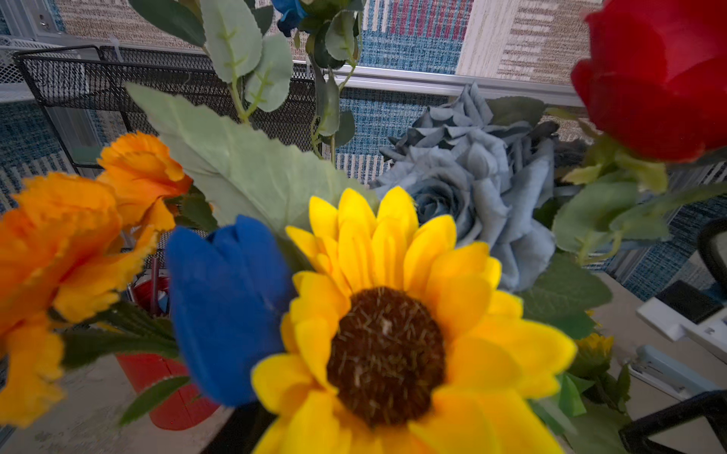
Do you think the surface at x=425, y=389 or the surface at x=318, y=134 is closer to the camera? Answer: the surface at x=425, y=389
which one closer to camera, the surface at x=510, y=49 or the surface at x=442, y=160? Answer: the surface at x=442, y=160
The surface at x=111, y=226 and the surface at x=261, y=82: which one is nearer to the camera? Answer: the surface at x=111, y=226
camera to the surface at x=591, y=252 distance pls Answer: 135mm
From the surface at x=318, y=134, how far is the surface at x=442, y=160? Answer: 96mm
